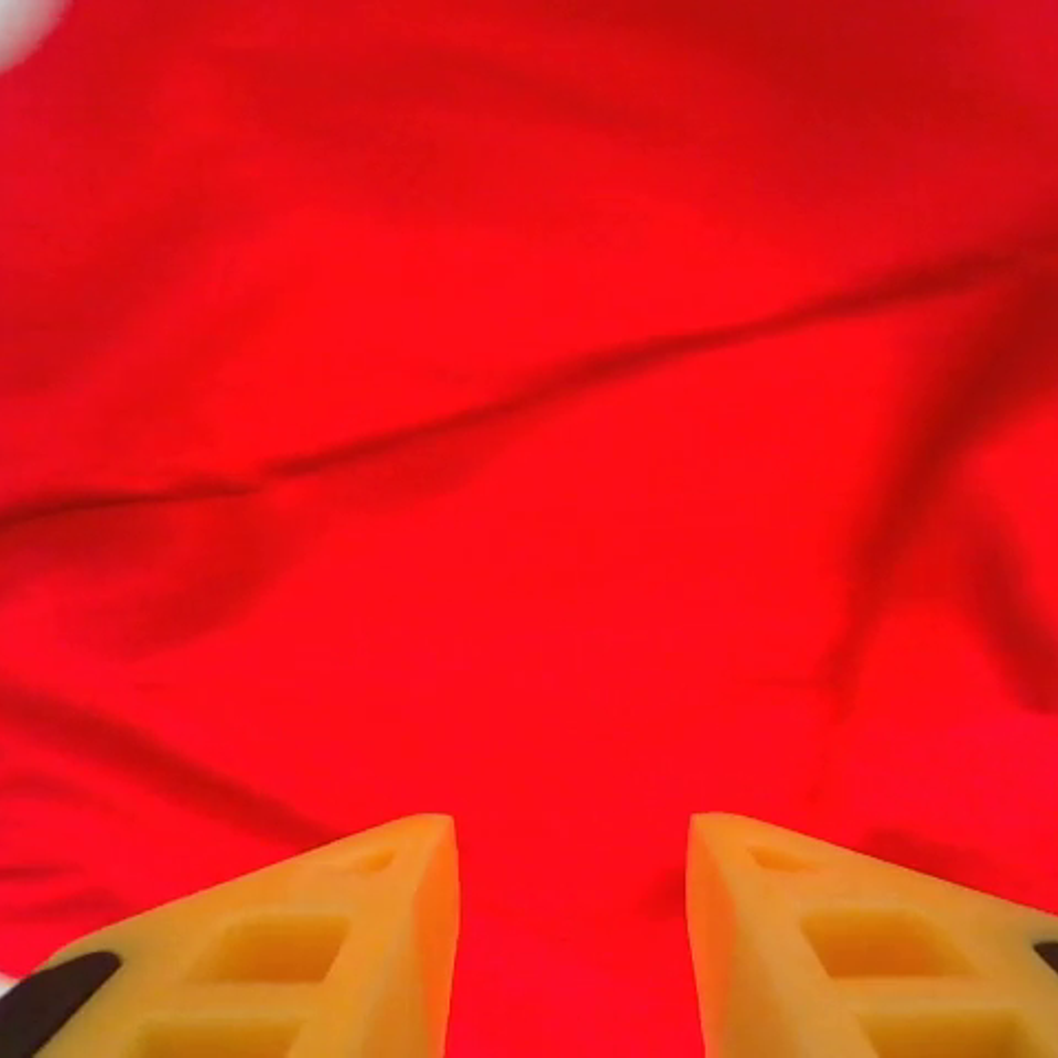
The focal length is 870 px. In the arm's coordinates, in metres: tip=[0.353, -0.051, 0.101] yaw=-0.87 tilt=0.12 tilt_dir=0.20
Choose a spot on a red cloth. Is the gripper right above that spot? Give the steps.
Red cloth: pixel (397, 413)
Spot straight below the gripper: (545, 581)
Offset right in the picture ≈ -0.026 m
Offset up in the picture ≈ 0.033 m
Picture right, in the arm's axes = (cos(yaw), sin(yaw)) = (cos(-0.87), sin(-0.87)) = (0.645, -0.764)
Picture up, in the arm's axes = (-sin(yaw), cos(yaw)) = (0.764, 0.645)
Move = offset right * picture right + offset up * picture up = -0.026 * (0.645, -0.764) + 0.033 * (0.764, 0.645) = (0.008, 0.041) m
Goal = tip + move = (0.353, -0.051) + (0.008, 0.041) = (0.361, -0.010) m
Length of the move = sqrt(0.008^2 + 0.041^2) = 0.042 m
Lined up (within 0.02 m)? 0.042 >= 0.02, so no
